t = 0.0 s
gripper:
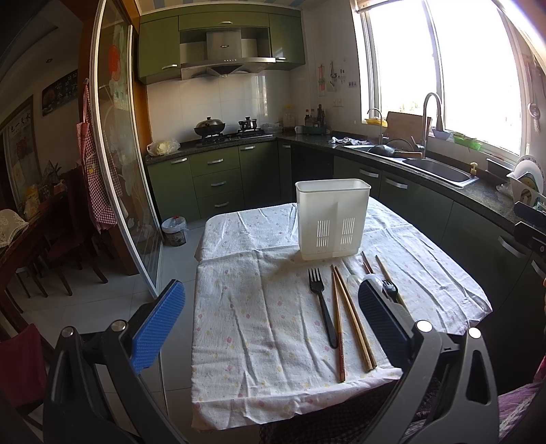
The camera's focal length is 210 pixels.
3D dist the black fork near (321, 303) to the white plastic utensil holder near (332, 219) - 158mm.
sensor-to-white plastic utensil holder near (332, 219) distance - 391mm.
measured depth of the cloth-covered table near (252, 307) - 340mm.
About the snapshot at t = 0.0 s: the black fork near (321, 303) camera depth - 335mm.
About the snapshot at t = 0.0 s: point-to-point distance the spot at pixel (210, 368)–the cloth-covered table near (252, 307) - 132mm.
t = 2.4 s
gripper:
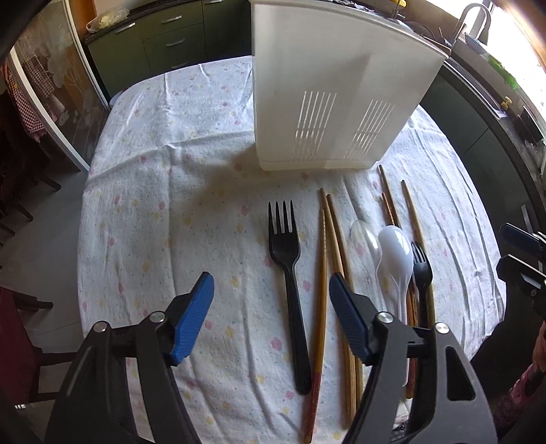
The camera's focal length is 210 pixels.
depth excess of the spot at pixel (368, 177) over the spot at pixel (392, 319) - 139mm.
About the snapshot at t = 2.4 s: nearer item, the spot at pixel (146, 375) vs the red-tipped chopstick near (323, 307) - The spot at pixel (146, 375).
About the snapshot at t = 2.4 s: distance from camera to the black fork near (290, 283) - 163mm.
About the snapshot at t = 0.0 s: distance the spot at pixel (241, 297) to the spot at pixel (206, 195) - 1732mm.
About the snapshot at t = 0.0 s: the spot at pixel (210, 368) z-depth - 238mm.
